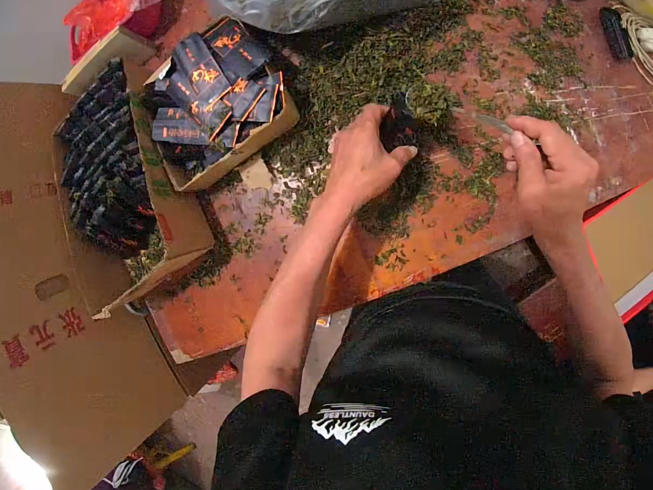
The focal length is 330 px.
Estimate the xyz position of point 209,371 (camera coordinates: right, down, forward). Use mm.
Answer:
(-255, 262, 628)

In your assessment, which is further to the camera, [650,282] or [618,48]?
[650,282]

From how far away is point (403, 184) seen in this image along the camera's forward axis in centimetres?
46.8

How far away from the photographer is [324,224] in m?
0.355

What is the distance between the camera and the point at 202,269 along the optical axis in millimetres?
562

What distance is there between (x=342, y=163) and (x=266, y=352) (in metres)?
0.229

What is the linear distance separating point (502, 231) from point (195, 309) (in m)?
0.555

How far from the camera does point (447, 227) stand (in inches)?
18.47

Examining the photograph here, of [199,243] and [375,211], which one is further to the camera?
[199,243]

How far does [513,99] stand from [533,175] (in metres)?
0.278

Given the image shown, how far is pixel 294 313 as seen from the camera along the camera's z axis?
1.162 feet

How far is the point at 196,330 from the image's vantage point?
1.957ft

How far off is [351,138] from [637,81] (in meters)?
0.557

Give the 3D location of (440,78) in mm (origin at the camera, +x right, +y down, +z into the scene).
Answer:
(165, -254, 431)

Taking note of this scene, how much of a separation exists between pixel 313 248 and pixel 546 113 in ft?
1.367

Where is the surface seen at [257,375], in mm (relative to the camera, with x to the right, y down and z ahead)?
(-83, 147, 350)

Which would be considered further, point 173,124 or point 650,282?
point 650,282

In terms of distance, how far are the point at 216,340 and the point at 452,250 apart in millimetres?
461

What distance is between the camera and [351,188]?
1.153 ft

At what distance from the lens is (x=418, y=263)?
488 millimetres

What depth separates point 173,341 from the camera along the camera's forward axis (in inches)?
24.18
